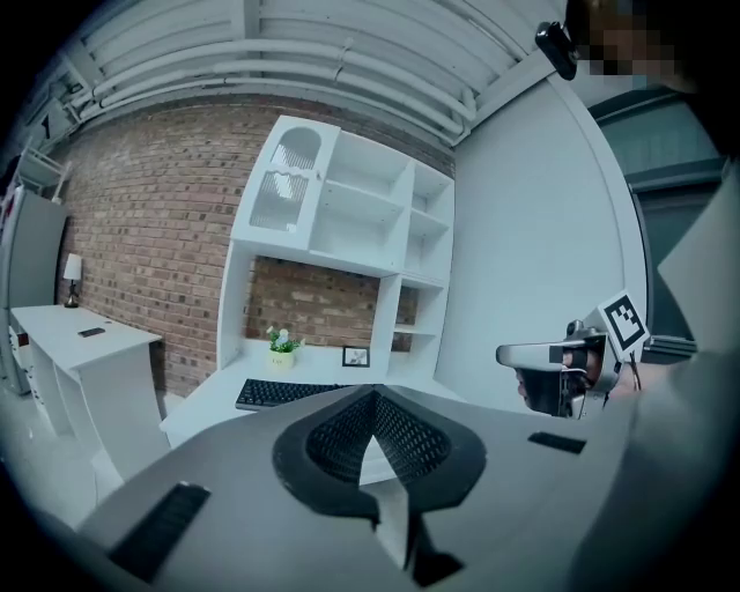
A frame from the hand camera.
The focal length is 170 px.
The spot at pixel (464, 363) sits 99.3 cm from the camera.
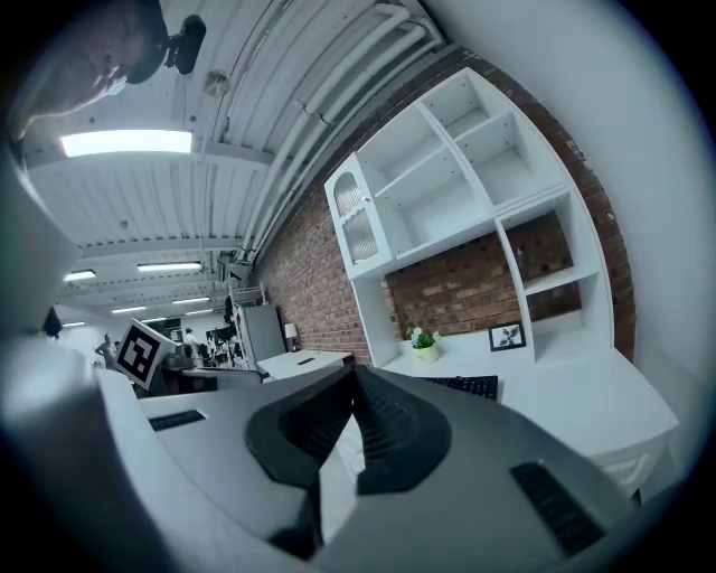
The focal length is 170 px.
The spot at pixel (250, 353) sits 222.2 cm from the camera.
